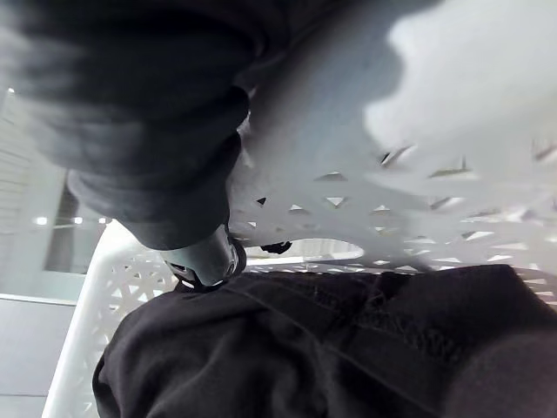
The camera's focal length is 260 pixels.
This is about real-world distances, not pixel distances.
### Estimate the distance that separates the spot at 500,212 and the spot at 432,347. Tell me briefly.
The distance is about 4.5 cm.

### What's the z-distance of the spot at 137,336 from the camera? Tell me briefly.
13.9 cm.

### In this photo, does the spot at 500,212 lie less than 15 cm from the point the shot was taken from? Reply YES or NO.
YES

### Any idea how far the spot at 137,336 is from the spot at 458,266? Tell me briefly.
Best guess: 15.0 cm.

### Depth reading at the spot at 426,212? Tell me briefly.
The camera is 7.2 cm from the spot at 426,212.

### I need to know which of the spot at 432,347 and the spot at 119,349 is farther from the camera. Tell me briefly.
The spot at 119,349.

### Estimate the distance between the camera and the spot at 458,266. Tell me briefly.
Depth: 9.0 cm.

